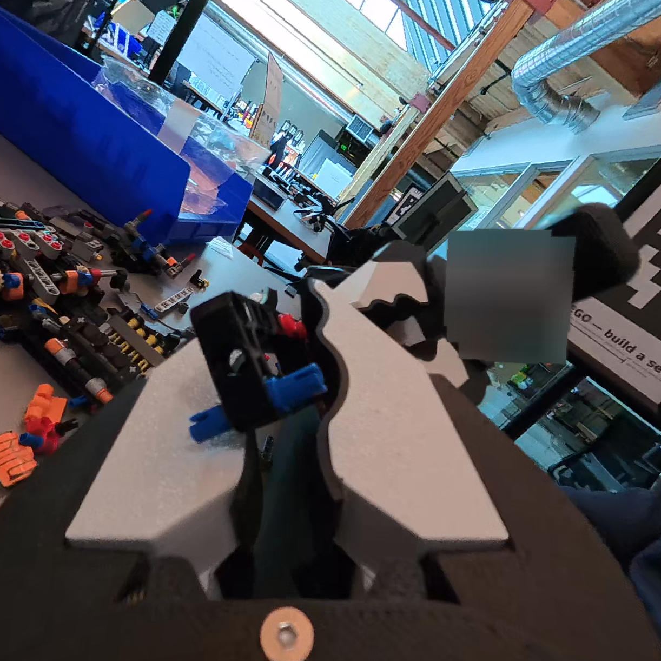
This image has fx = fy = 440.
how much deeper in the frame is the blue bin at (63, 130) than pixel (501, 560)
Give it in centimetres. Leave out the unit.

35.8

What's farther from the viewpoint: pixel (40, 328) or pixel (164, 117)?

pixel (164, 117)

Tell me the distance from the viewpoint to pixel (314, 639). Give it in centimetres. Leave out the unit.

4.9

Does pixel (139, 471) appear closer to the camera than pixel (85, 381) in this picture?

Yes.

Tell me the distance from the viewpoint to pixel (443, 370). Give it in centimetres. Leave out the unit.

21.0

